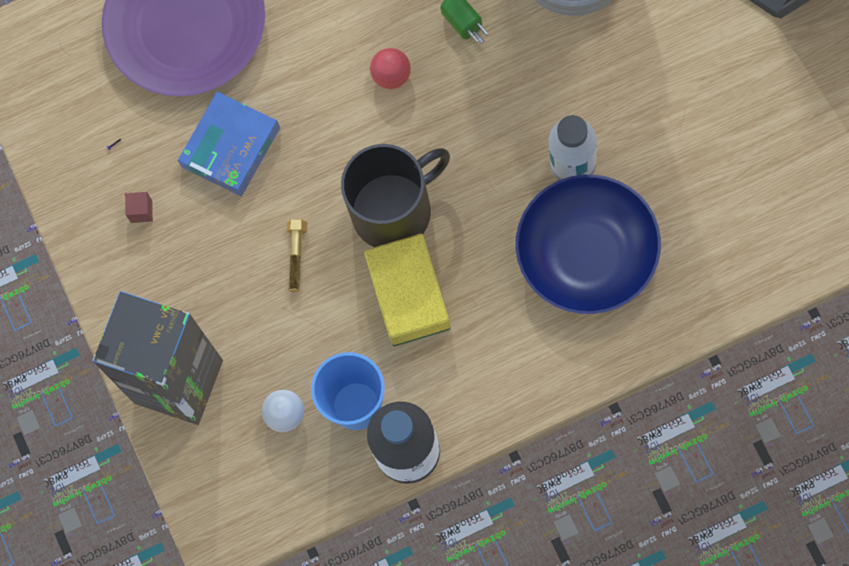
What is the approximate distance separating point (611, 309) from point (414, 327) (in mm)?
199

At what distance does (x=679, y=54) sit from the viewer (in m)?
2.299

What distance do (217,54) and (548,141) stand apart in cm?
36.7

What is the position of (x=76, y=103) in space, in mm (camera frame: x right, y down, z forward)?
(-372, -192, 2334)

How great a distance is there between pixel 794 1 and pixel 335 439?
646 millimetres

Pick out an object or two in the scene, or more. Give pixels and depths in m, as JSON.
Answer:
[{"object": "charger", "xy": [462, 19], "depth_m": 2.291}, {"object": "mug", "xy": [389, 192], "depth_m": 2.278}]

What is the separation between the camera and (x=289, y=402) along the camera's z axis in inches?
86.23

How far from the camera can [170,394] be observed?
6.859 ft

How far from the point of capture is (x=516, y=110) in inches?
90.37

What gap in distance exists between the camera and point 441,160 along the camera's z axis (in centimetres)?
223.5

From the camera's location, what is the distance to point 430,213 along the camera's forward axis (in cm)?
226.6

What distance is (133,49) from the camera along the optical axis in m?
2.335

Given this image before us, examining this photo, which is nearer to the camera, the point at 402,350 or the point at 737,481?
the point at 402,350

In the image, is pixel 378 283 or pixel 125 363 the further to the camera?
pixel 378 283

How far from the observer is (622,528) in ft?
9.982

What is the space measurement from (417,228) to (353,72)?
0.658 feet

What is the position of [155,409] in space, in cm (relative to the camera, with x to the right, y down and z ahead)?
(-27.5, 13.0, 223.2)

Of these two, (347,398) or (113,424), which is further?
(113,424)
